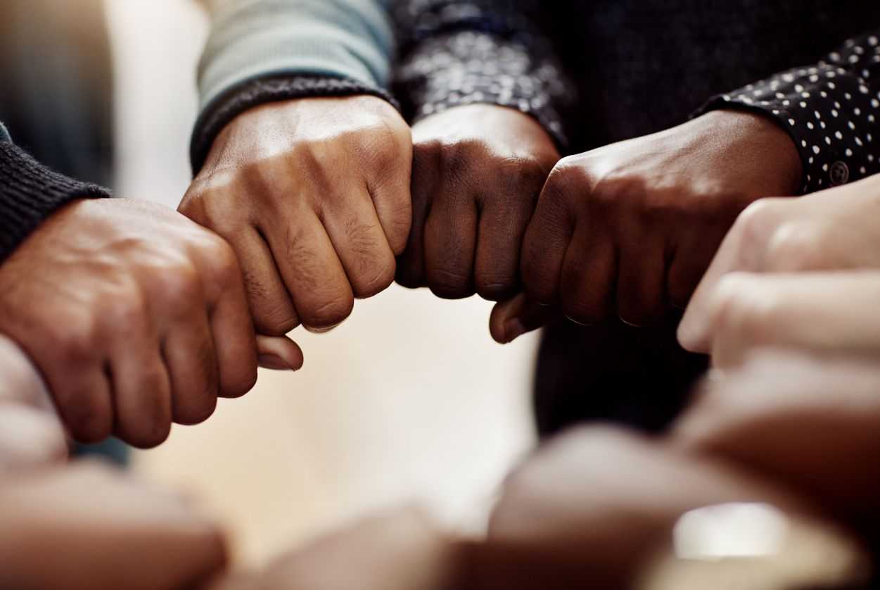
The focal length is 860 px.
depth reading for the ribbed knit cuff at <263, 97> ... 33.7 centimeters
